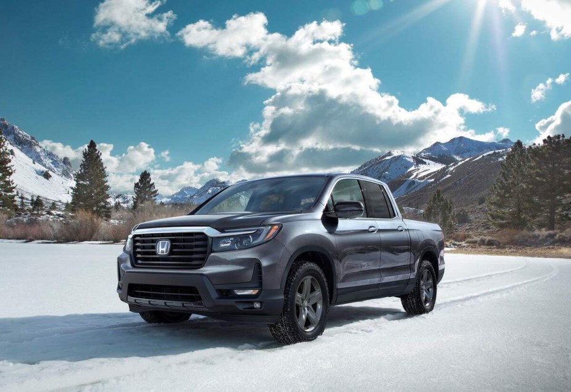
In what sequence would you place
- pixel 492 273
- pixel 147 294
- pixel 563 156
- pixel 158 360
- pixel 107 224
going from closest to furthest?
pixel 158 360, pixel 147 294, pixel 492 273, pixel 107 224, pixel 563 156

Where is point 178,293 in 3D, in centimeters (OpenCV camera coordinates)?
(-105, 96, 502)

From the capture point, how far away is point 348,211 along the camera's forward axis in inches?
219

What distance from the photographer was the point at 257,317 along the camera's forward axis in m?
4.86

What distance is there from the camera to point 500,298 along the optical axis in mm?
9406

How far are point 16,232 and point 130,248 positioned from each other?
112ft

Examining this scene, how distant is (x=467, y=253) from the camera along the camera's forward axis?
146 feet

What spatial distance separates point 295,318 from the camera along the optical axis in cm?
508

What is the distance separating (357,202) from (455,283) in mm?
7841

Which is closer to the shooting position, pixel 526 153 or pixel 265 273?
pixel 265 273

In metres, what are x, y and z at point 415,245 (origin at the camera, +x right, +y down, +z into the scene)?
(1.93, 0.73, 7.55)

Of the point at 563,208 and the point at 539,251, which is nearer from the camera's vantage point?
the point at 539,251

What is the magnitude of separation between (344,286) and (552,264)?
20.8m

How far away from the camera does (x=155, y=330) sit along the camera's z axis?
19.3 ft

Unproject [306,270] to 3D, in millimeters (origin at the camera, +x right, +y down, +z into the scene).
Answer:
(215, 764, 5234)

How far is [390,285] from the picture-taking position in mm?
6805

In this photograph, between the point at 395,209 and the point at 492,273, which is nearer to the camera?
the point at 395,209

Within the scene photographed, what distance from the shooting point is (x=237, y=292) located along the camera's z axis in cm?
482

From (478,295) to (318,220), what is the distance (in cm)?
554

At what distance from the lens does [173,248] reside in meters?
5.15

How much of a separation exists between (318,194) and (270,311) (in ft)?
5.52

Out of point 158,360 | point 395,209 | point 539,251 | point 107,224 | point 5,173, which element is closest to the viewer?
point 158,360

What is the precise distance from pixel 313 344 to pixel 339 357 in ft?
1.81
